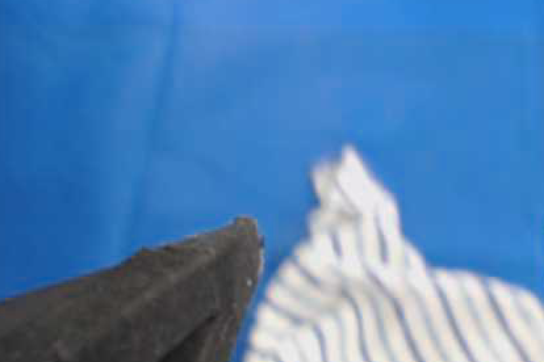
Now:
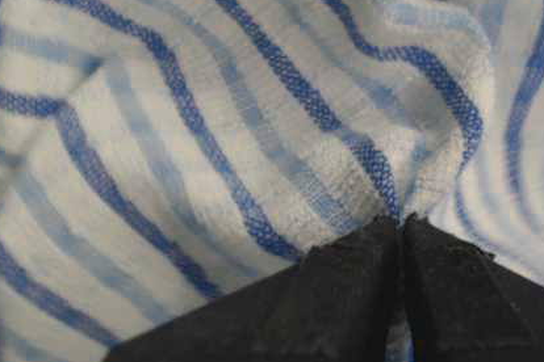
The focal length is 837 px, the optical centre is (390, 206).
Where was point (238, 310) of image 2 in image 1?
on the gripper
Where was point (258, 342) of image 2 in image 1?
on the gripper
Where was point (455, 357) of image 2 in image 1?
on the gripper
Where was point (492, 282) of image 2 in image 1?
on the gripper
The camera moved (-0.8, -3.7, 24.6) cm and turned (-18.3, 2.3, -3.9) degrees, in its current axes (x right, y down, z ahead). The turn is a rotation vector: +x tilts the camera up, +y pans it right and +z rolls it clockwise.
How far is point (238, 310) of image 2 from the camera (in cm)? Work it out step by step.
Same point in image 1: it moves with the camera, so can't triangulate
Estimated depth ≈ 10.7 cm
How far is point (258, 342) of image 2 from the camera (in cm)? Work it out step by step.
Same point in image 1: it moves with the camera, so can't triangulate
Estimated depth ≈ 9.6 cm
